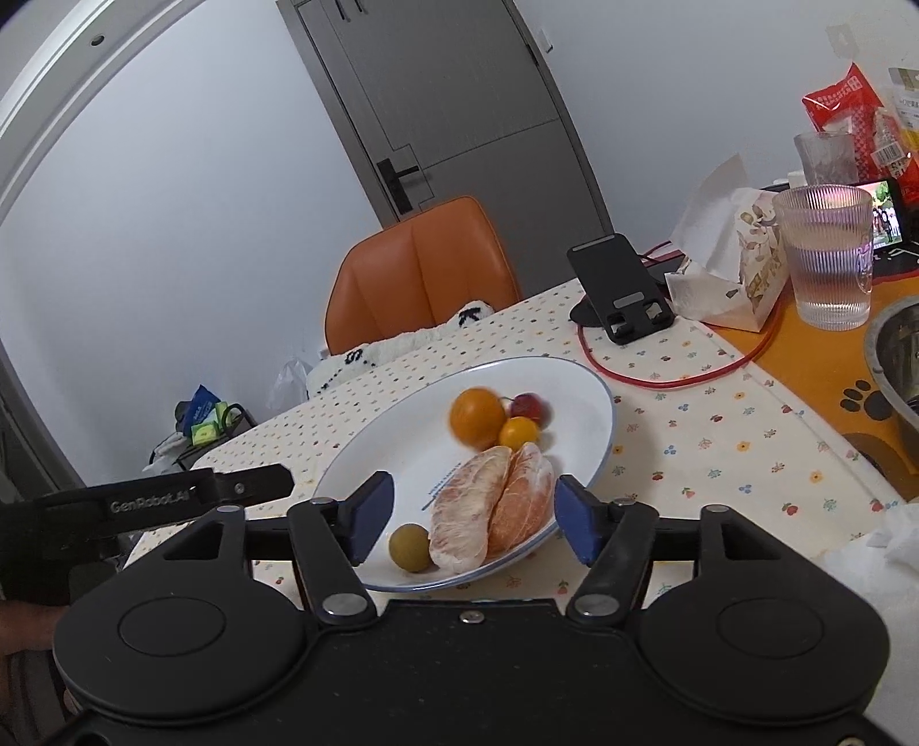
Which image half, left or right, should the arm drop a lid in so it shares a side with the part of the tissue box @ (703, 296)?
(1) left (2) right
(2) right
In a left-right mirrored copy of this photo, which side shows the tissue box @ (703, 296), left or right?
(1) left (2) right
(1) left
